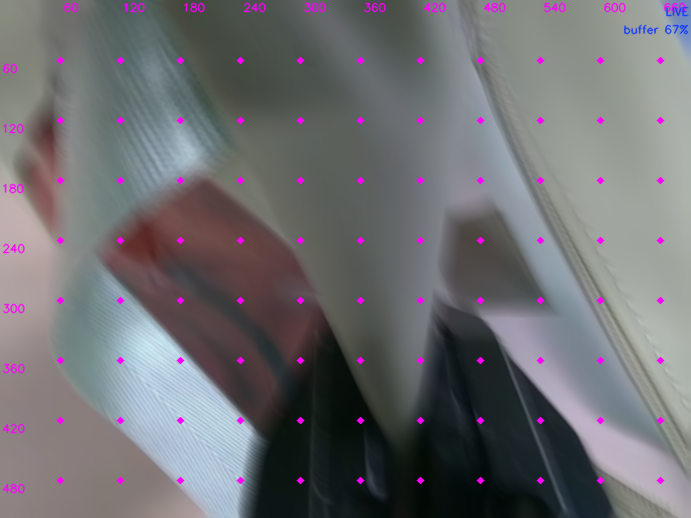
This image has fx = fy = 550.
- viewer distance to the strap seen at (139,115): 6.6 cm
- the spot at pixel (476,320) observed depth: 7.5 cm
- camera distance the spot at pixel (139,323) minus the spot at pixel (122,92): 3.6 cm
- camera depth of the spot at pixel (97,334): 10.0 cm
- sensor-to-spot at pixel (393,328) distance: 6.3 cm
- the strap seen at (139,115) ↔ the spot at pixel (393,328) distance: 4.0 cm
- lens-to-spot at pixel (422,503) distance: 6.4 cm
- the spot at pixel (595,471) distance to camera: 6.0 cm
